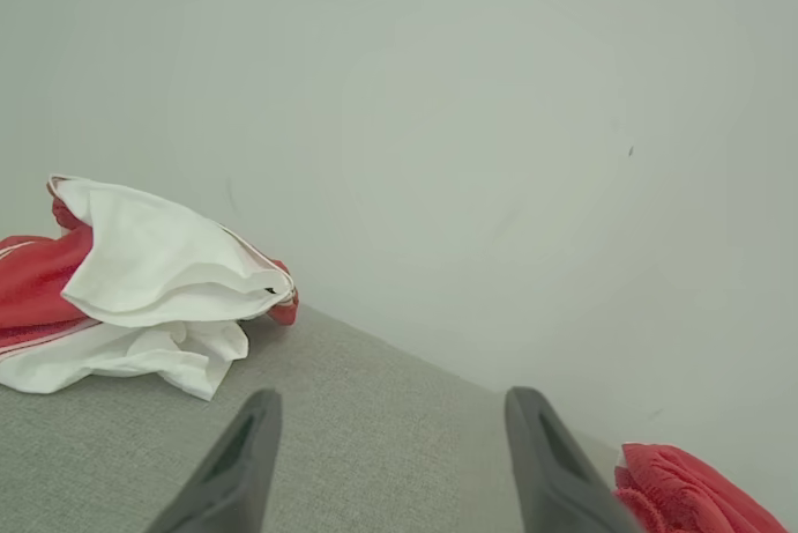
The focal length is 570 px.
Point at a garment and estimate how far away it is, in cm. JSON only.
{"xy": [121, 298], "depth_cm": 31.0}
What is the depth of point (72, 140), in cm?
70.8
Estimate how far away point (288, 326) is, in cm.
45.9
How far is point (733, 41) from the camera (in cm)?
53.7
